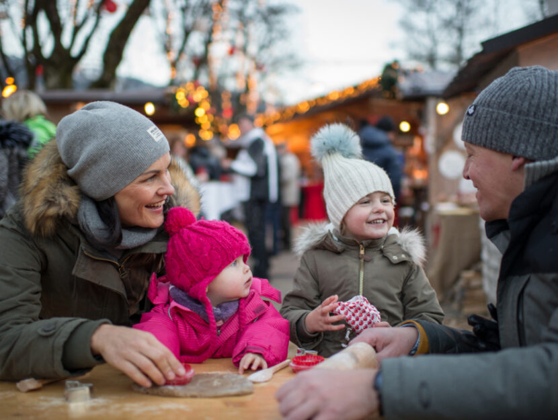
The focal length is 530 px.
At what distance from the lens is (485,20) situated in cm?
1948

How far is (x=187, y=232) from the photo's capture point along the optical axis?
199cm

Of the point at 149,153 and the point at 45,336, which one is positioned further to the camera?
the point at 149,153

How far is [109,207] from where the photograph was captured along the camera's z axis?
2023 mm

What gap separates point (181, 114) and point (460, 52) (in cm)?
1387

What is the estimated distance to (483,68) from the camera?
16.5 feet

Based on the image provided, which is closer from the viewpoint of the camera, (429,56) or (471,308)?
(471,308)

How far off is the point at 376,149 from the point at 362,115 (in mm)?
6917

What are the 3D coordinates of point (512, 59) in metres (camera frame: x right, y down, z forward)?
(1.89, -1.22, 4.32)

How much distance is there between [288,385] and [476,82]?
5449 mm

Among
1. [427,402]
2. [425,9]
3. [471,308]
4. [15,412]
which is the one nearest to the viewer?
[427,402]

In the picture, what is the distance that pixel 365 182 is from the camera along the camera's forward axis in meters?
2.49

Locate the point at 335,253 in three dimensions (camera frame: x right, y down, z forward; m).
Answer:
(0.26, 0.20, 2.48)

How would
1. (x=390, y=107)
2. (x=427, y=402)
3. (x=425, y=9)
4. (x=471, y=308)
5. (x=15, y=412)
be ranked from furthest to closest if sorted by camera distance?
(x=425, y=9), (x=390, y=107), (x=471, y=308), (x=15, y=412), (x=427, y=402)

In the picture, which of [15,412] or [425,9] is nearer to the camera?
[15,412]

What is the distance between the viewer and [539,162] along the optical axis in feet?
4.41

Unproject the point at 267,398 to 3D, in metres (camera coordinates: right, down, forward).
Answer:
(-0.03, 0.53, 1.50)

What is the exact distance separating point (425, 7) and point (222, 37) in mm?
7949

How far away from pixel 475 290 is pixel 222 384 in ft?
19.1

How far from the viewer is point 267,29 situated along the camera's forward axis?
24969 millimetres

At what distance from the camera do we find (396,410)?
3.77 ft

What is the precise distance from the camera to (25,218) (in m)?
1.89

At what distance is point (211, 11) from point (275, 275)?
34.7 feet
